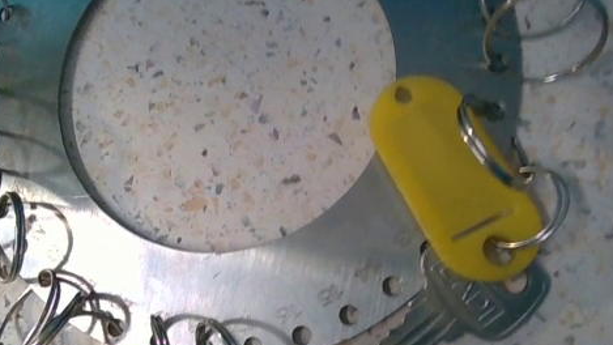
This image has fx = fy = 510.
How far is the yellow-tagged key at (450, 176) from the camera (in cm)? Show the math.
Actual span ≈ 4.8 cm
Endpoints: (389, 88), (517, 273)
Span in the image = sqrt((517 - 389)^2 + (273 - 88)^2) = 225 px
Depth = focal length * actual span / span in the image = 510 * 4.8 / 225 = 10.9 cm
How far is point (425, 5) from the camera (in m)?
0.121
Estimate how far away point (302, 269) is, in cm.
11.9
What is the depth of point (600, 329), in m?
0.105
